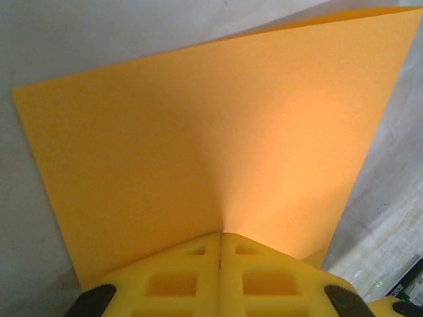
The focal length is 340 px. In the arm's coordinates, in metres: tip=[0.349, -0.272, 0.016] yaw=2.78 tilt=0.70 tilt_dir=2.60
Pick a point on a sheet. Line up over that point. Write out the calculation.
Sheet: pixel (205, 142)
Going straight down, the gripper lands at: (216, 247)
Gap right in the picture ~ -0.005 m
Gap up in the picture ~ 0.040 m
Picture right, in the arm's axes = (cos(yaw), sin(yaw)) = (cos(2.78), sin(2.78)) = (-0.935, 0.354)
Picture up, in the arm's axes = (-sin(yaw), cos(yaw)) = (-0.354, -0.935)
Move = gap right * picture right + gap up * picture up = -0.005 * (-0.935, 0.354) + 0.040 * (-0.354, -0.935) = (-0.009, -0.039) m
Target = tip + move = (0.349, -0.272) + (-0.009, -0.039) = (0.340, -0.311) m
Length of the move = sqrt((-0.009)**2 + (-0.039)**2) = 0.040 m
Lined up already (within 0.02 m)? 0.040 >= 0.02, so no
